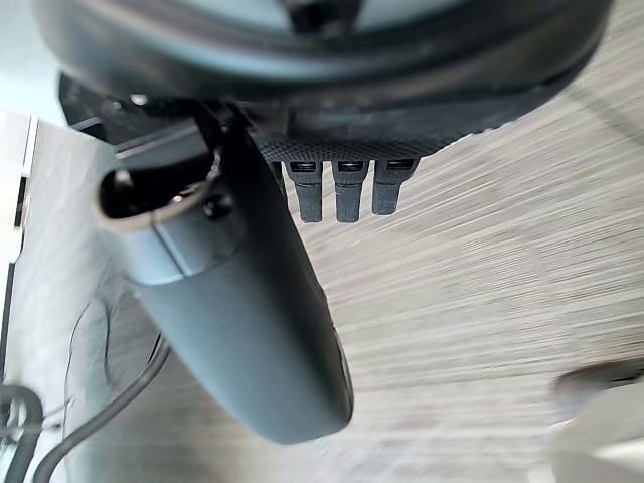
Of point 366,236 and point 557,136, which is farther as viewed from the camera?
point 366,236

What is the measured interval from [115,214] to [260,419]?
0.051 metres

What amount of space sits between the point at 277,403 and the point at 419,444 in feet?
2.048

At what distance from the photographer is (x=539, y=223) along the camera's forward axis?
19.57 inches

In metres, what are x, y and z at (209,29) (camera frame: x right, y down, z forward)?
(-0.015, -0.029, 0.041)

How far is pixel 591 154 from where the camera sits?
46.8 cm

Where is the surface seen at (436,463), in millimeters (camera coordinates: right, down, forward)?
(196, 387, 541)

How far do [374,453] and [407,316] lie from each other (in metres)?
0.279

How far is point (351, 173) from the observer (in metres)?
0.122

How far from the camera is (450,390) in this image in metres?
0.543

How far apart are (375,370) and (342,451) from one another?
0.191m

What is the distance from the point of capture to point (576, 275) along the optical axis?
1.518ft

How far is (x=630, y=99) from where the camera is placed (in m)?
0.446

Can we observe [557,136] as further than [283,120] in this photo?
Yes

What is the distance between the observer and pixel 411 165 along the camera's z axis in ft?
0.373

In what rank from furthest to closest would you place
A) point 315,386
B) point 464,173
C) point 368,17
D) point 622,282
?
point 464,173
point 622,282
point 315,386
point 368,17

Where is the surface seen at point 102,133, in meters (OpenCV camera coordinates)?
(-0.040, -0.020, 0.055)

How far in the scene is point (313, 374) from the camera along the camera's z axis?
67 millimetres

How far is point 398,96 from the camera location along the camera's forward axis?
53 millimetres

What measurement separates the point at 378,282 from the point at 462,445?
1.038ft

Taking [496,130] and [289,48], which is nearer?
[289,48]

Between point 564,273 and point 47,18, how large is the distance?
597 millimetres

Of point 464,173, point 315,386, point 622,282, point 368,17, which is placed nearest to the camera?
point 368,17
